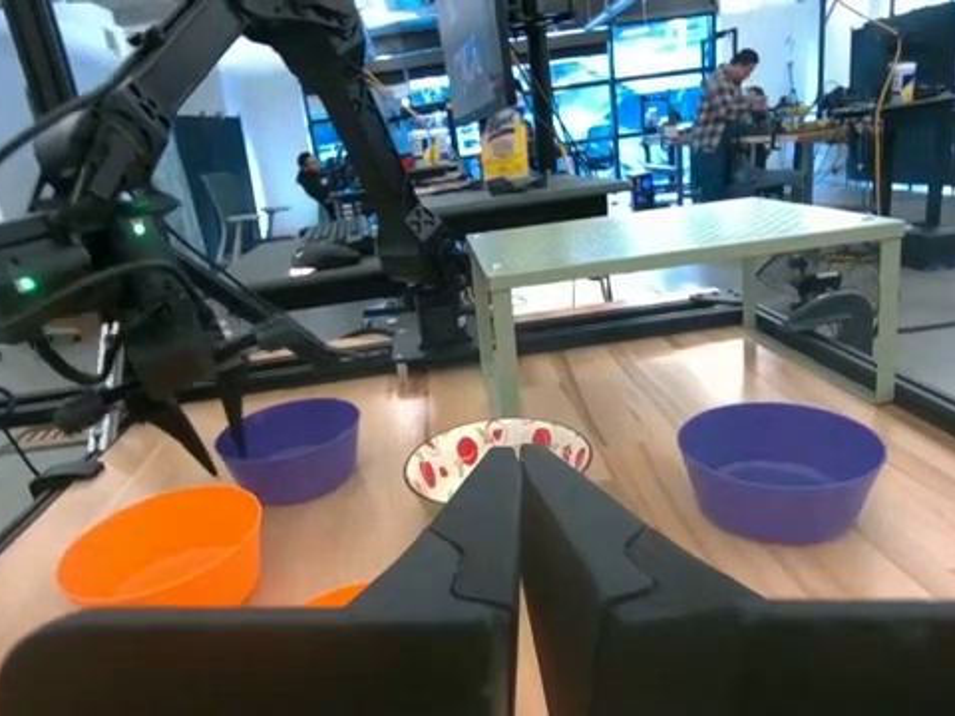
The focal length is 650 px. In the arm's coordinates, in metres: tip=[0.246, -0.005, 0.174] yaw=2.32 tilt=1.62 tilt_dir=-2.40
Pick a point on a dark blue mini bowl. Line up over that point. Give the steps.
Dark blue mini bowl: pixel (297, 464)
Going straight down, the gripper lands: below the picture
Gap right in the picture ~ -0.150 m
Gap up in the picture ~ 0.339 m
Picture right, in the arm's axes = (cos(yaw), sin(yaw)) = (cos(2.32), sin(2.32)) = (-0.681, 0.732)
Picture up, in the arm's axes = (-sin(yaw), cos(yaw)) = (-0.732, -0.681)
Move = gap right * picture right + gap up * picture up = -0.150 * (-0.681, 0.732) + 0.339 * (-0.732, -0.681) = (-0.146, -0.341) m
Target = tip + move = (0.246, -0.005) + (-0.146, -0.341) = (0.100, -0.346) m
Distance to move = sqrt((-0.146)**2 + (-0.341)**2) = 0.371 m
Lined up already (within 0.02 m)? 0.371 >= 0.02, so no
